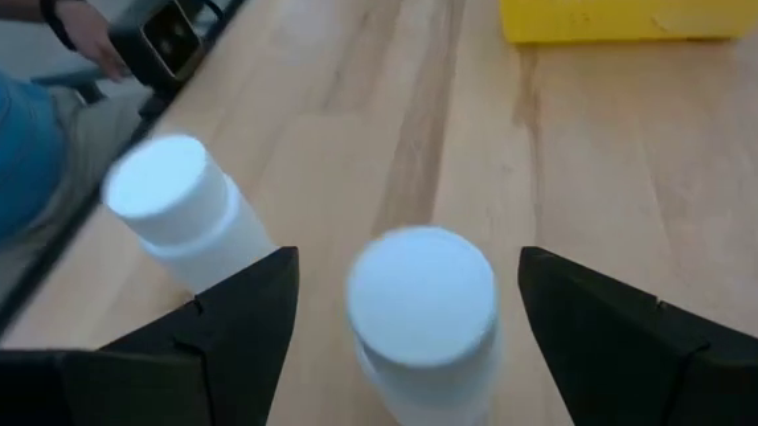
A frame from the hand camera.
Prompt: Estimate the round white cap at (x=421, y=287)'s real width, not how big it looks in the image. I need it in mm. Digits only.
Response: 34

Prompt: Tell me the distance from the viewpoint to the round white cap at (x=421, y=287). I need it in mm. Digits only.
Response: 101

